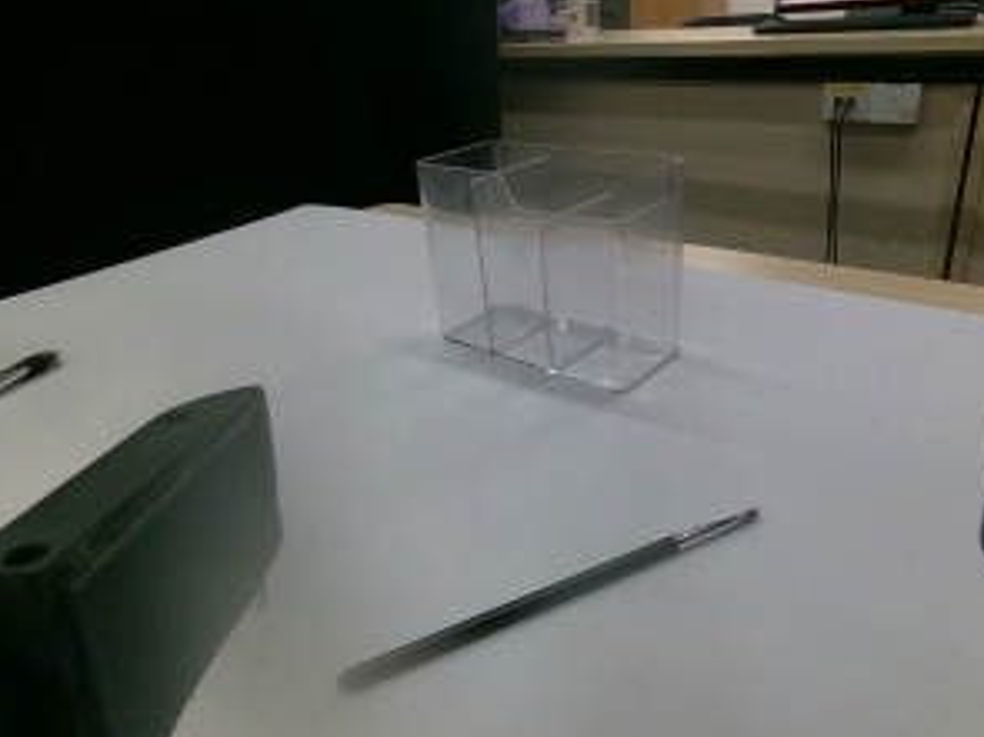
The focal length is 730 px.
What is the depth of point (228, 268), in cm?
55.3
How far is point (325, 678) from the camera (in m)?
0.209
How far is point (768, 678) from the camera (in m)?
0.199
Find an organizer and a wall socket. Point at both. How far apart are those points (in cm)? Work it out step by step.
Organizer: at (552, 218), depth ≈ 32.4 cm
Wall socket: at (885, 101), depth ≈ 135.0 cm
Difference in the image plane ≈ 74.2 cm
Depth difference = 135.0 - 32.4 = 102.6 cm
Total distance = sqrt(difference in the image plane^2 + depth difference^2) = sqrt(74.2^2 + 102.6^2) = 126.6 cm
